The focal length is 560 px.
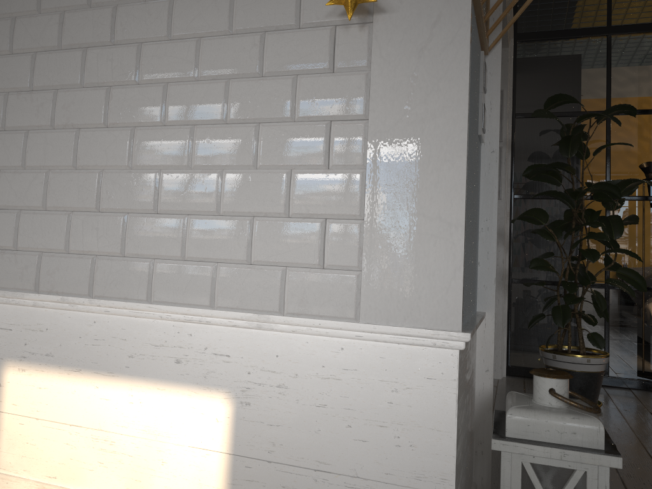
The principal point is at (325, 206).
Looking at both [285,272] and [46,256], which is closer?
[285,272]

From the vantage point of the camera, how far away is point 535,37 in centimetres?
395

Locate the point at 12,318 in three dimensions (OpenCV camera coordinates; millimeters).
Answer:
(-924, 330, 1661)

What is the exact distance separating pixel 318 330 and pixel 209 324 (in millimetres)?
299

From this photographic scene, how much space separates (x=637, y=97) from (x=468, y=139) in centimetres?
303

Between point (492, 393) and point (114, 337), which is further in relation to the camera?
point (492, 393)

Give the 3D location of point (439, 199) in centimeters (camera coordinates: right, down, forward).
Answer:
(26, -1, 127)

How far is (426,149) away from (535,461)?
80 cm

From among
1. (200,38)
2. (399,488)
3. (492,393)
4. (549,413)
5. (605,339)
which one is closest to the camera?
(399,488)

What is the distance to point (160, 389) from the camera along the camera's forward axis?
4.84 ft

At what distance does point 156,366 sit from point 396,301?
675 mm

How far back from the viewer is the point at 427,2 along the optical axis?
4.33 ft

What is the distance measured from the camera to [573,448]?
1324 millimetres

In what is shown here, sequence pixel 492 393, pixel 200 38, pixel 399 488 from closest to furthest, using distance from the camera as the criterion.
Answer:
1. pixel 399 488
2. pixel 200 38
3. pixel 492 393

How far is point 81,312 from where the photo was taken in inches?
62.3

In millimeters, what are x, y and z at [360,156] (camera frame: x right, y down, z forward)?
(81, -118, 1338)

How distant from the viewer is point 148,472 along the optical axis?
4.80 ft

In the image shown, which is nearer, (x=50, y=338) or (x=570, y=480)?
(x=570, y=480)

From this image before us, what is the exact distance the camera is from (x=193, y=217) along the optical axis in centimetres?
147

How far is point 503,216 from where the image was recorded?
376 cm

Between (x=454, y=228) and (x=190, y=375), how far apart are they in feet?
2.53

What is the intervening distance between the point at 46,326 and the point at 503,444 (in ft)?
4.20

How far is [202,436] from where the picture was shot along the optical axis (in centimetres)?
142
